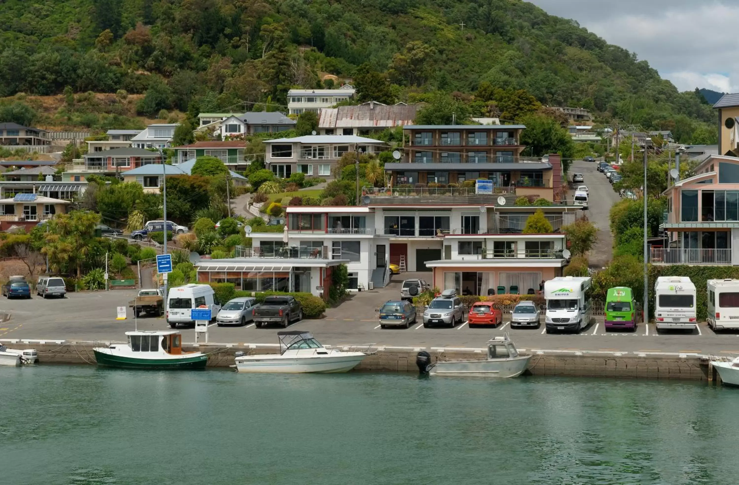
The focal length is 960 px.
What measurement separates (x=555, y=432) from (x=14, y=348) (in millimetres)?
27415

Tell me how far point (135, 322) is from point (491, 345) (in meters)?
20.2

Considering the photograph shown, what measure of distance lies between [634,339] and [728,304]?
5.37m

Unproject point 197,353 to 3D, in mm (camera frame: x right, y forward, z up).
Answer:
(-7946, 44125, -5147)

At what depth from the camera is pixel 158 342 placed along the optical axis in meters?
44.6

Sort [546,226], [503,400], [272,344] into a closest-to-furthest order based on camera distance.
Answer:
[503,400] → [272,344] → [546,226]

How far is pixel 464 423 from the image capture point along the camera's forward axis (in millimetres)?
34500

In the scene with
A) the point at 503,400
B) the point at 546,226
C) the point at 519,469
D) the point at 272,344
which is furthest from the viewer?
the point at 546,226

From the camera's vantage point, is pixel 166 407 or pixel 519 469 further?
pixel 166 407

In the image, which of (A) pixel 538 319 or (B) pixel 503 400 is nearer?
(B) pixel 503 400

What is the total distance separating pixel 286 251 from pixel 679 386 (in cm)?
2907

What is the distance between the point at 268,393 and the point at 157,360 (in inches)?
295

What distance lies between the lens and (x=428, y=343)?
1773 inches

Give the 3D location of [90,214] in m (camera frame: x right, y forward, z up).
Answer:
(-20.29, 69.50, 2.02)

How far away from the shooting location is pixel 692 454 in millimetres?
30594

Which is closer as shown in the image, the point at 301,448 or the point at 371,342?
the point at 301,448

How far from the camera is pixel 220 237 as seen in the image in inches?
2997

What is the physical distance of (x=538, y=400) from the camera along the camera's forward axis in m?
37.6

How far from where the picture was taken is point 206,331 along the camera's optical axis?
46.0m

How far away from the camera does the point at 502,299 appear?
5366cm

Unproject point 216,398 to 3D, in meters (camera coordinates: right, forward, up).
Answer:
(-6.20, 38.78, -6.32)

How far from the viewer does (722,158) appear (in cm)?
5575

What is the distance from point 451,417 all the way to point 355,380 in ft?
23.5
